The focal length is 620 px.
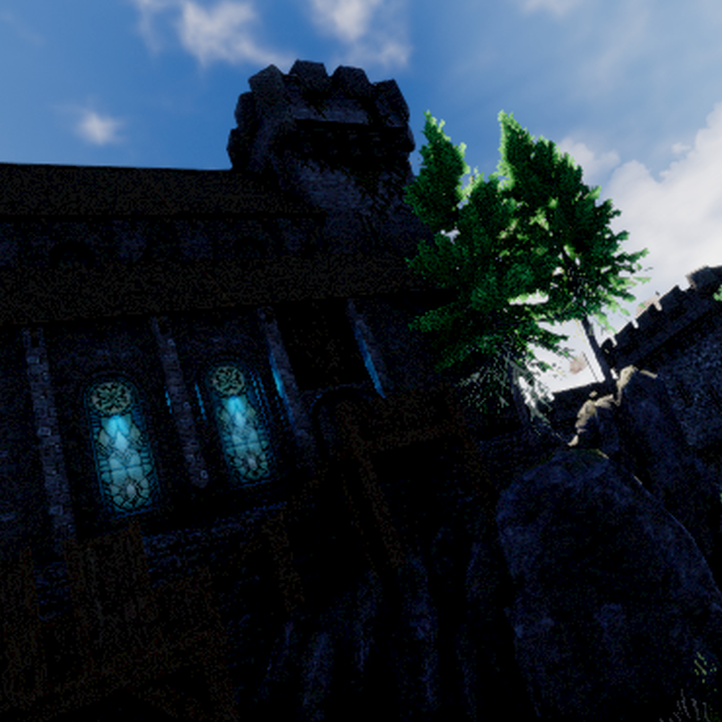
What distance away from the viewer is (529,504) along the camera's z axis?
576 inches

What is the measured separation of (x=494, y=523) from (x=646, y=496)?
12.5ft

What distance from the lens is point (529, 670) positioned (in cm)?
1419

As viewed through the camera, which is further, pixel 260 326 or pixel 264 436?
pixel 260 326

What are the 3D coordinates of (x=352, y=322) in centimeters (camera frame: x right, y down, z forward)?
(-17, -127, 2061)

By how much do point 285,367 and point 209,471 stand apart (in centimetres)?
363

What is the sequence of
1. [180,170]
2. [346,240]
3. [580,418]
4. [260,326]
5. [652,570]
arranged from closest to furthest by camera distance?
[652,570] → [260,326] → [580,418] → [346,240] → [180,170]

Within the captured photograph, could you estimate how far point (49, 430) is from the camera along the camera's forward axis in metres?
15.8

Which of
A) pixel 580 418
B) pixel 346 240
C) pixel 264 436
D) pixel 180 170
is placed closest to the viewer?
pixel 264 436

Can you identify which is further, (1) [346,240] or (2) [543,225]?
(1) [346,240]

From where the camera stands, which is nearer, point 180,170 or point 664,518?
point 664,518

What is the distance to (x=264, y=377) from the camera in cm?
1877

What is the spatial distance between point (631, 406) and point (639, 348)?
29.4 metres

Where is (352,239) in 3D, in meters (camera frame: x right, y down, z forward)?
(-0.23, -5.25, 26.87)

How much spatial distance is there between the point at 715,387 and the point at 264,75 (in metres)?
34.9

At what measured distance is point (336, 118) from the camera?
29.5 m

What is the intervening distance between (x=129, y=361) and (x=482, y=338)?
9.57 m

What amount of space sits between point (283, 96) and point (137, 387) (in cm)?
1701

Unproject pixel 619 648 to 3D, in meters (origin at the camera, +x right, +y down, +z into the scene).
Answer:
(5.73, 6.32, 13.24)

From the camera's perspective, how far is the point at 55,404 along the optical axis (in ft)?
54.2

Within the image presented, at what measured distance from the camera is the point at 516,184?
2344cm

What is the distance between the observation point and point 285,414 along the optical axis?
1829 cm

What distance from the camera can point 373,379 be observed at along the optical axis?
64.9ft
